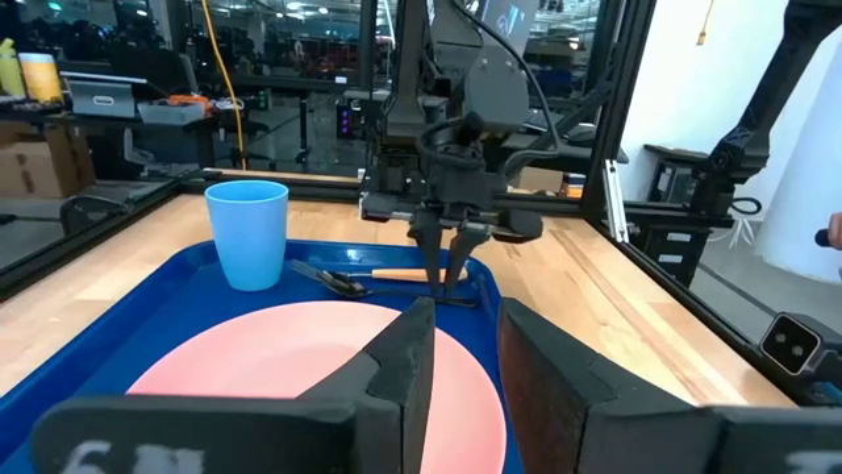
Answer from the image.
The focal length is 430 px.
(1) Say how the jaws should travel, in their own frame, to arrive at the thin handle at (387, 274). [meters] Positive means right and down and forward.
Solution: -0.055, 0.153, 0.360
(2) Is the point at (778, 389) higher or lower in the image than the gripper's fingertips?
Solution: lower
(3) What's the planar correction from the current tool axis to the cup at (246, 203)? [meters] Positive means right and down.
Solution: -0.183, 0.051
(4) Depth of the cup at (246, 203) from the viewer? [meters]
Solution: 0.409
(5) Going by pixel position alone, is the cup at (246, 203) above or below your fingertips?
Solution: above
